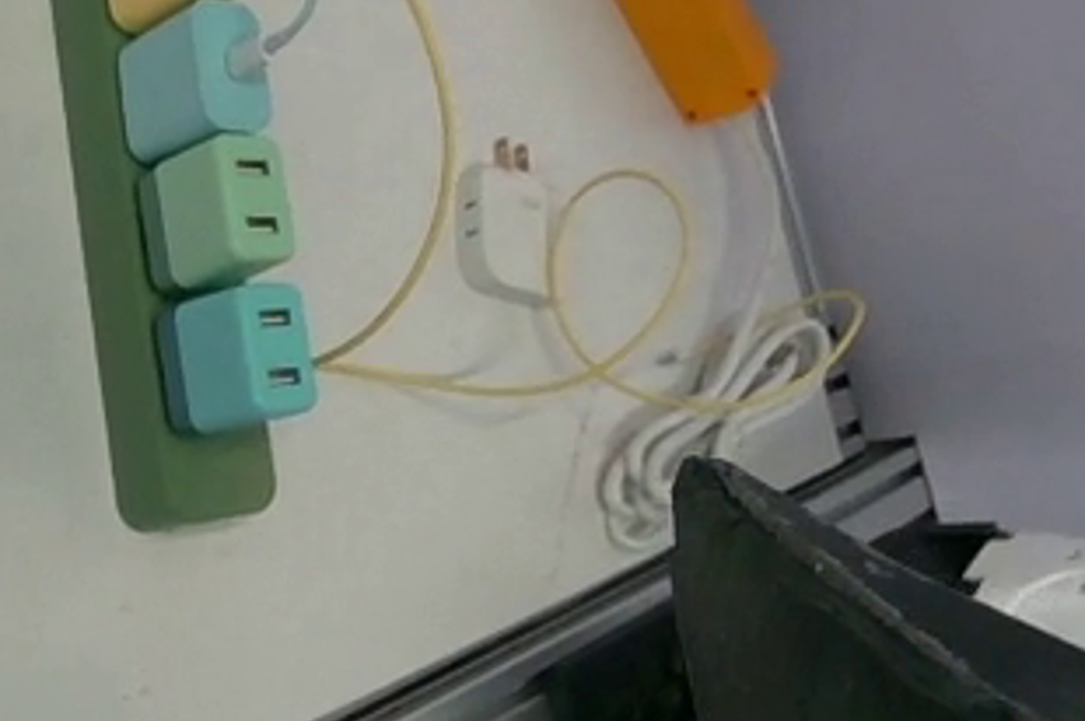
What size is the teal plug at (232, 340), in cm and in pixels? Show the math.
True size ~ 4.0 cm
Opposite edges: (223, 294), (249, 424)
Size in pixels = sqrt((249 - 223)**2 + (424 - 294)**2) = 133 px
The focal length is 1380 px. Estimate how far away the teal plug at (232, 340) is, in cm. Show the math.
Depth = focal length * true size / size in pixels = 1380 * 4.0 / 133 = 41.5 cm
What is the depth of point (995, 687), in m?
0.084
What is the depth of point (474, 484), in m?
0.569
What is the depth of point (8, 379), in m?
0.433
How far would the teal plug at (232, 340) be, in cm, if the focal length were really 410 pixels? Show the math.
Depth = focal length * true size / size in pixels = 410 * 4.0 / 133 = 12.3 cm
